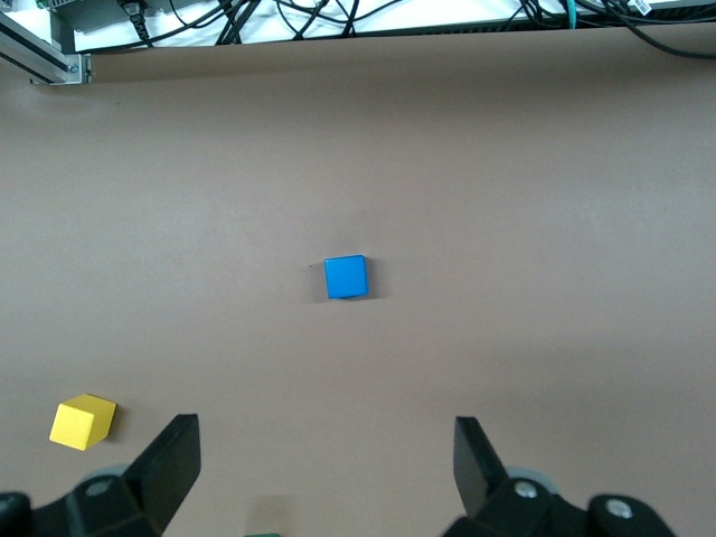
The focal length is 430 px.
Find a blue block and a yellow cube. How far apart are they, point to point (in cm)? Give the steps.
Blue block: pixel (347, 274), depth: about 53.7 cm
Yellow cube: pixel (83, 418), depth: about 54.9 cm
Offset across the image: about 38.6 cm
Depth offset = 54.9 - 53.7 = 1.2 cm
Distance = sqrt(offset across the image^2 + depth offset^2) = sqrt(38.6^2 + 1.2^2) = 38.6 cm
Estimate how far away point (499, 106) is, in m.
0.576
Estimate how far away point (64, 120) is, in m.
0.602
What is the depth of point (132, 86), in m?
0.598
